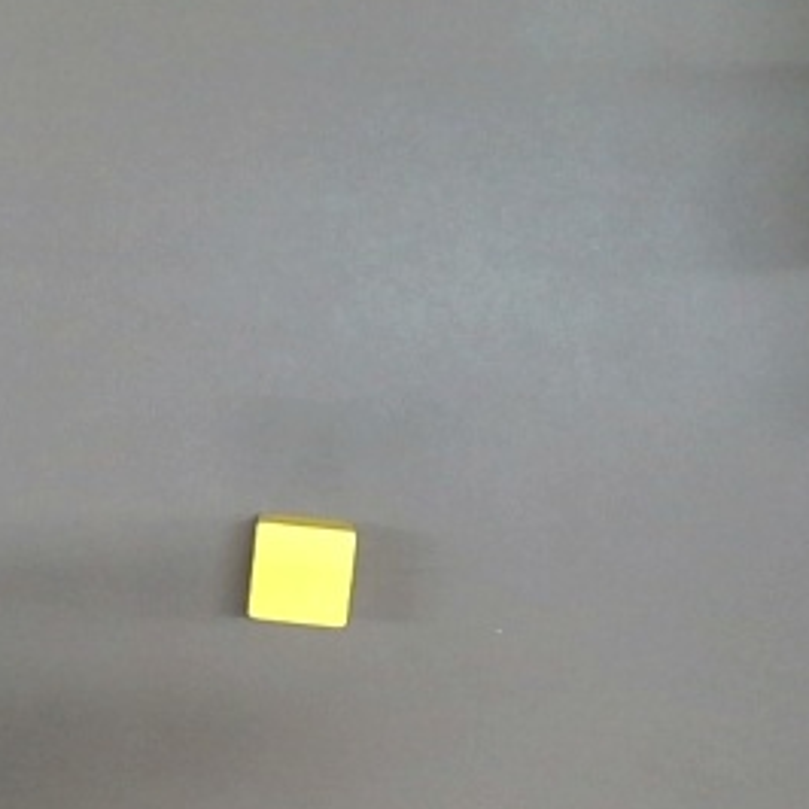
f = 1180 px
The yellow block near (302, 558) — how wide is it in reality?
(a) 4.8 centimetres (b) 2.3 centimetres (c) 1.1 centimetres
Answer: a
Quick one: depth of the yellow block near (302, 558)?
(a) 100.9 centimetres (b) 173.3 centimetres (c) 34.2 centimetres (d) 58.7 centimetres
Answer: d
